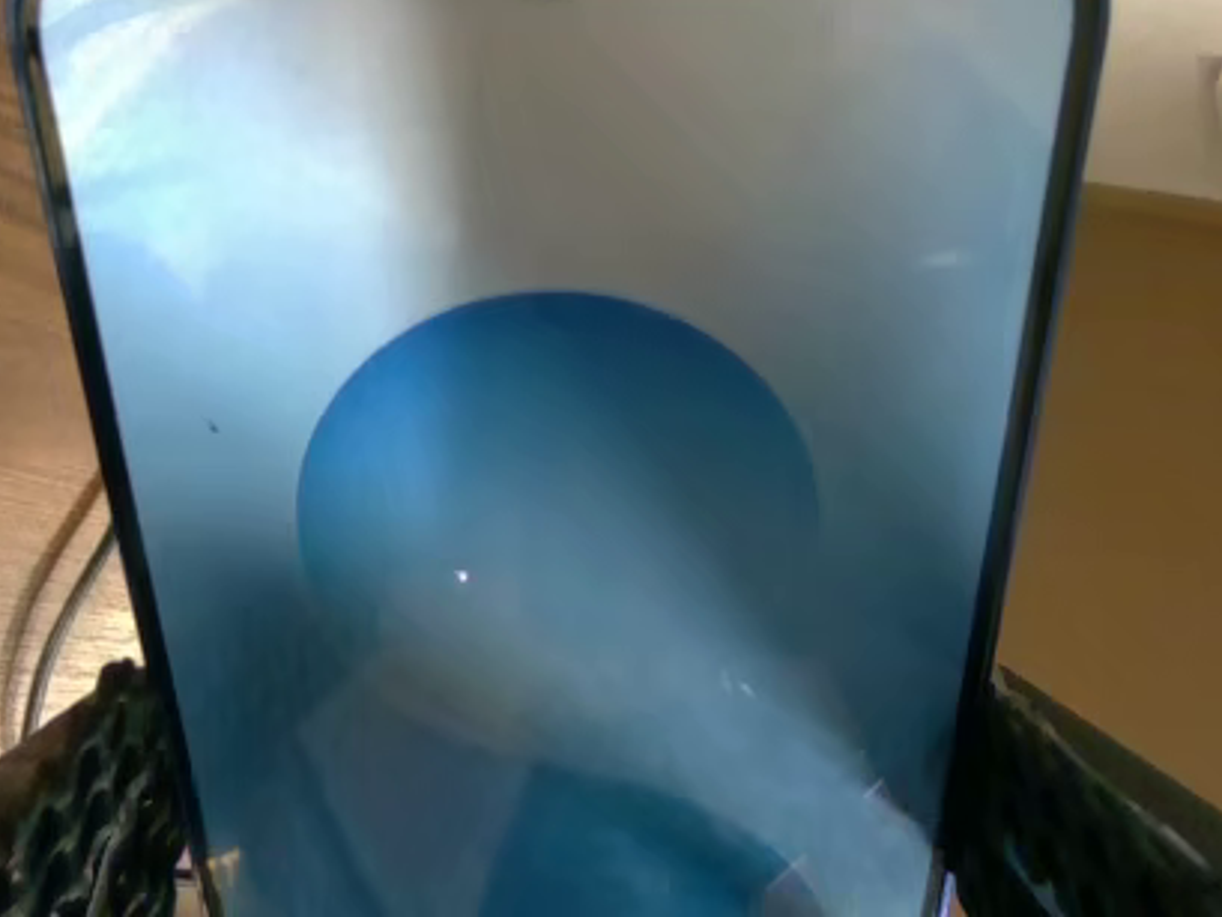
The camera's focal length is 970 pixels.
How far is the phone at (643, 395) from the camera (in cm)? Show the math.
True span ≈ 7.9 cm
Opposite edges: (88, 400), (1035, 393)
Span in the image = √((1035 - 88)² + (400 - 393)²) = 947 px
Depth = focal length · true span / span in the image = 970 · 7.9 / 947 = 8.1 cm
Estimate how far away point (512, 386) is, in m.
0.081
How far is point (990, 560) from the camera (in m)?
0.084
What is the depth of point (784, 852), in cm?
9.6
